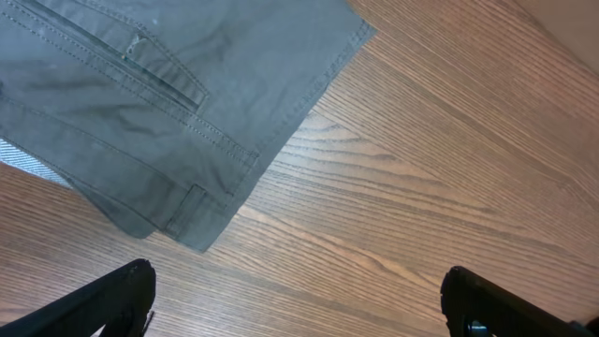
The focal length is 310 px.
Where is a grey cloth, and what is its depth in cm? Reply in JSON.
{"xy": [161, 93], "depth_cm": 23.0}
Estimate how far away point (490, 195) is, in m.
0.423
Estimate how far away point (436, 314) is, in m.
0.421
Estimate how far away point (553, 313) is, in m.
0.495
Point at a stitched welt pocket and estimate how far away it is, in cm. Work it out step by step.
Pixel: (105, 33)
Endpoints: (102, 61), (133, 21)
Apparent size = √((133 − 102)² + (61 − 21)²) = 51 px
Physical size ≈ 3.6 cm
Distance = focal length × physical size / apparent size = 310 × 3.6 / 51 = 21.9 cm
